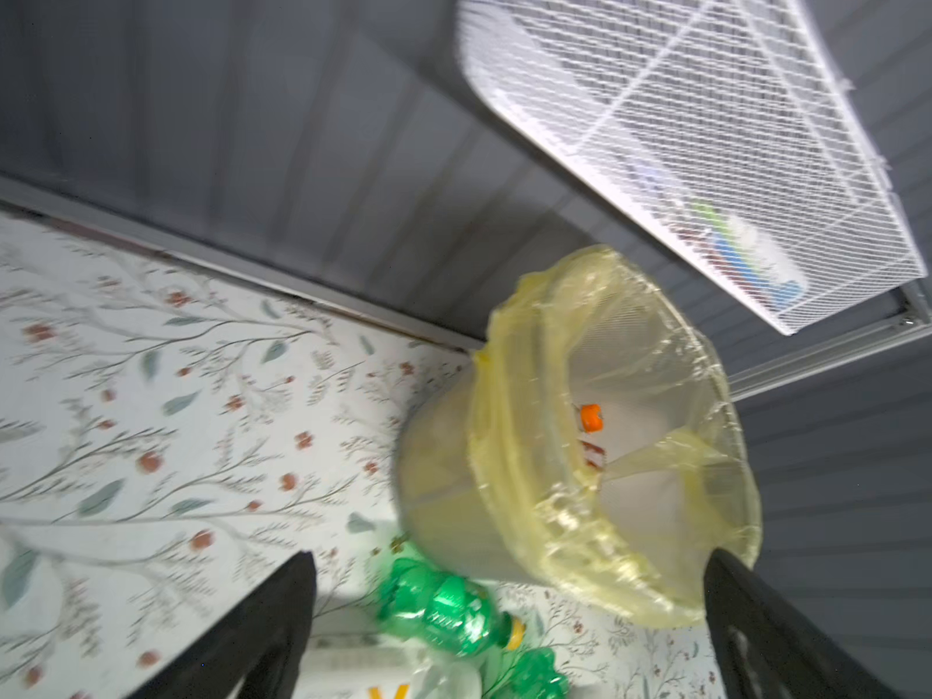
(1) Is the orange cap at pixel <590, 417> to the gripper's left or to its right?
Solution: Right.
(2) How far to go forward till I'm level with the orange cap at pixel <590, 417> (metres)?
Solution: 0.335 metres.
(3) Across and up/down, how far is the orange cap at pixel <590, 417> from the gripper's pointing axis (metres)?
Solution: 0.106 metres to the right / 0.199 metres down.
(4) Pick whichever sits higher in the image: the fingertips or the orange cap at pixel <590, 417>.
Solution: The orange cap at pixel <590, 417>.
